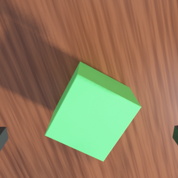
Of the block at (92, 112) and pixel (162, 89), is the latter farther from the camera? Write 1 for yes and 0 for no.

1

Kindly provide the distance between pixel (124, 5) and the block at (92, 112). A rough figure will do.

9 cm

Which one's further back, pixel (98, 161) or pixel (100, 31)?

pixel (98, 161)

